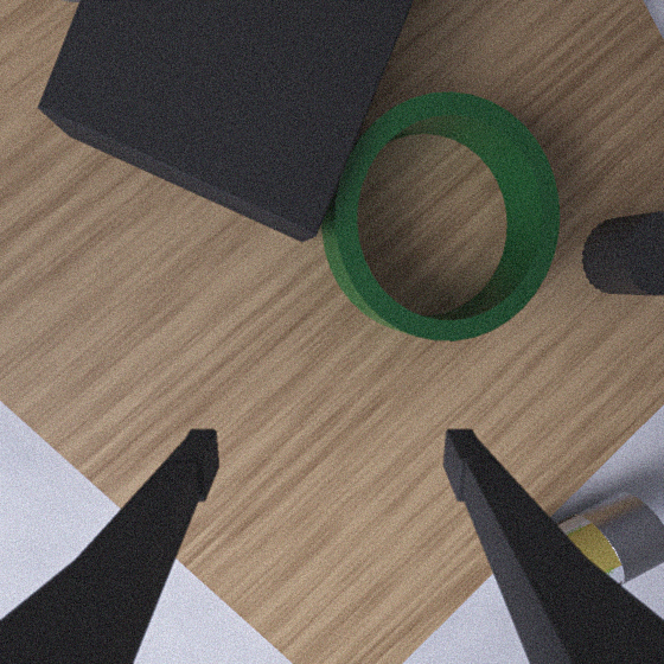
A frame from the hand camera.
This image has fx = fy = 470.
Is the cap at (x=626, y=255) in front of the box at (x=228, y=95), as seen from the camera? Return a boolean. false
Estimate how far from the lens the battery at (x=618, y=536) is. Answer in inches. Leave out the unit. 8.2
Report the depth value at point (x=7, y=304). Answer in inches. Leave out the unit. 6.7
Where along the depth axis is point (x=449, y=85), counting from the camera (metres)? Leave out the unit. 0.198
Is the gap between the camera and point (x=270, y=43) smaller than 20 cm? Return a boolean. true
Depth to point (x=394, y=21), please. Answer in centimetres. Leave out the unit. 15.9
